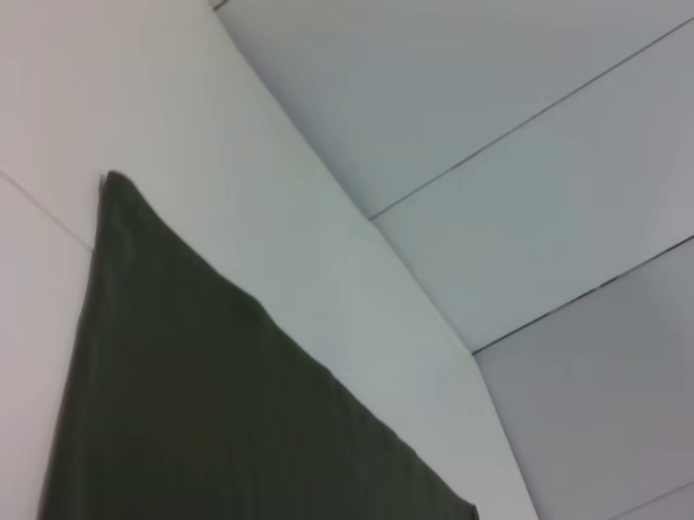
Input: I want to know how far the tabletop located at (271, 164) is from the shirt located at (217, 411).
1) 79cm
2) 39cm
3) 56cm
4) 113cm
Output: 2) 39cm
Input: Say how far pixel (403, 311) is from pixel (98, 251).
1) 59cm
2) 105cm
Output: 1) 59cm
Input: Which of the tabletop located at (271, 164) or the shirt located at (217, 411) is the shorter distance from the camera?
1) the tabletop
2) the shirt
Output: 2) the shirt
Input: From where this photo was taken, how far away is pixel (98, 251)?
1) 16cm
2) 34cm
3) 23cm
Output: 2) 34cm
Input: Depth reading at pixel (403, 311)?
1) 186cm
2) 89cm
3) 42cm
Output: 2) 89cm
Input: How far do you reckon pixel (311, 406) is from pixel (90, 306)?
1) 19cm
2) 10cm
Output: 1) 19cm
